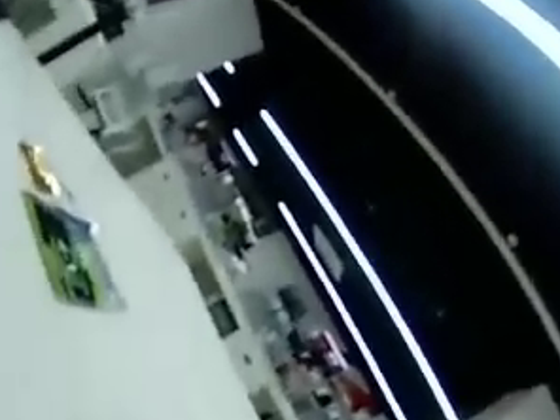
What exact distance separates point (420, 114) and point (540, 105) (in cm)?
123.8

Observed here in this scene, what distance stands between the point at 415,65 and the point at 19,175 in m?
3.123

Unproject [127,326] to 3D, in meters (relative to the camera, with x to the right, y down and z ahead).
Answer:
(-0.180, 0.134, 0.429)

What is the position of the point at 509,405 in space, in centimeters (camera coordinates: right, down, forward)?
(184.5, 143.6, 244.5)

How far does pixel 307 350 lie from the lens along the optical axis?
515.2 centimetres

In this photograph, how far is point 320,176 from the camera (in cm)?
540.6

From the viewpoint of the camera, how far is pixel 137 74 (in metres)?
3.157

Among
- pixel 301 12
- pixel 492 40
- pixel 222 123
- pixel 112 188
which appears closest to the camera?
pixel 112 188

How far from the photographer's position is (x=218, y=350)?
1.021 meters

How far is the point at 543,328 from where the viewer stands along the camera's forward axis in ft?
7.908

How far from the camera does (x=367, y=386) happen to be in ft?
17.144

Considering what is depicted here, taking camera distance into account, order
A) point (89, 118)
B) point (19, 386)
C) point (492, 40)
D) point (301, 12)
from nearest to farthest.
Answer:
point (19, 386) < point (492, 40) < point (89, 118) < point (301, 12)

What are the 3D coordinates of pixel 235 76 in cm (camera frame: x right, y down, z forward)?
(-60.7, -193.2, 545.2)

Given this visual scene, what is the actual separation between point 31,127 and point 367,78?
3297 millimetres

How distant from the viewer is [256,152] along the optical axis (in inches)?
222.82

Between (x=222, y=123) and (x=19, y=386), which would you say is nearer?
(x=19, y=386)

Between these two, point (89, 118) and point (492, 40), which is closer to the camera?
point (492, 40)

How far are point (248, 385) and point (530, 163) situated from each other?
2.346 m

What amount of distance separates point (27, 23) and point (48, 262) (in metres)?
1.841

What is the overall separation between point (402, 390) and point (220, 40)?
522.2cm

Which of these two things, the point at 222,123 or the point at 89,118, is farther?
the point at 222,123

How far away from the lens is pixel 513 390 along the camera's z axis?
2907 mm

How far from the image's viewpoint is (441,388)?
406.9 cm
